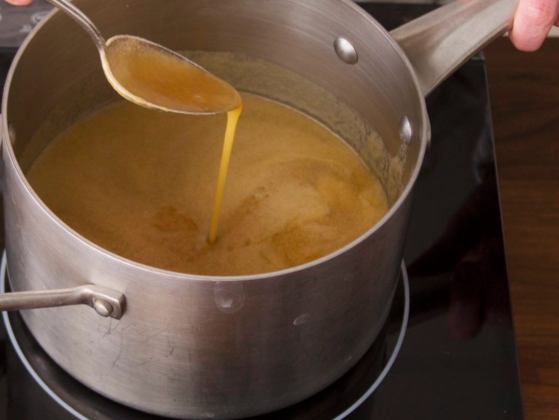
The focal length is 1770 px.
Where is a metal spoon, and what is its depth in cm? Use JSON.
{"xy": [155, 72], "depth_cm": 83.9}
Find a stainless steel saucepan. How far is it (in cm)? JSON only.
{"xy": [209, 315], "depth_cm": 72.2}
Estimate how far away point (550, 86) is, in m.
0.96
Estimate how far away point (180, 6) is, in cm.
85.1
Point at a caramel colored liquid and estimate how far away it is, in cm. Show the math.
Position in the image: (179, 180)
Endpoints: (28, 175), (386, 199)
Size in the image = √((386 - 28)² + (199 - 175)²) = 359 px
Real size ≈ 17.7 cm
Distance = focal length × real size / size in the image = 1770 × 17.7 / 359 = 87.3 cm
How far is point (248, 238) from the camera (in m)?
0.86
